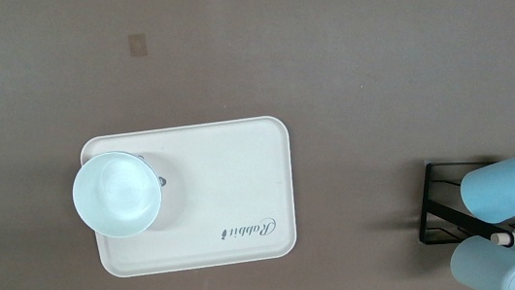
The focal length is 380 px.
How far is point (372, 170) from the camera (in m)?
0.580
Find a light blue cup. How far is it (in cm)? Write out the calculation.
Position in the image: (494, 188)
Edge pixels: (490, 164), (509, 218)
Size in the image = √((509 - 490)² + (218 - 164)²) = 57 px
Physical size ≈ 7.1 cm
Depth = focal length × physical size / size in the image = 380 × 7.1 / 57 = 47.3 cm
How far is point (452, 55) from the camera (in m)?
0.547
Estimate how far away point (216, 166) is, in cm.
56.6
